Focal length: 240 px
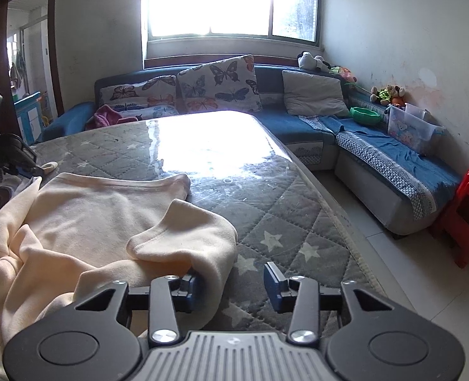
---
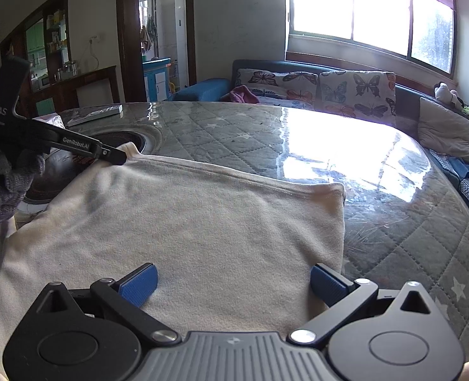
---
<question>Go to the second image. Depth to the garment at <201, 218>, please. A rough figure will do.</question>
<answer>~0.2 m</answer>
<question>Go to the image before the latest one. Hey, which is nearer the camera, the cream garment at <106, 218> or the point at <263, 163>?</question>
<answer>The cream garment at <106, 218></answer>
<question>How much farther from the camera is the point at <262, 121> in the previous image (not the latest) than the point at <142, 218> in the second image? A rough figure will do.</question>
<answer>1.4 m</answer>
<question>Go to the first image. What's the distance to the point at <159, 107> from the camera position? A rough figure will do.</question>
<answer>~1.5 m</answer>
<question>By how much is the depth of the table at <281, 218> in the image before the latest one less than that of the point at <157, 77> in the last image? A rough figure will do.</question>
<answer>2.7 m</answer>
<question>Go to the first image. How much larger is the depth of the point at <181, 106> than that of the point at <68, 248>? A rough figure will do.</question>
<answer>~1.5 m</answer>
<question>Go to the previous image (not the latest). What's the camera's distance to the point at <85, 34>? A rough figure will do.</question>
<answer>~1.3 m</answer>
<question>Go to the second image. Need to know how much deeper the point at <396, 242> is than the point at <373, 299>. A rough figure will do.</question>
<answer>~0.1 m</answer>
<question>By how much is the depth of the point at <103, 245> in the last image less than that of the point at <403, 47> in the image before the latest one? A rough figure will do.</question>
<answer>1.1 m</answer>
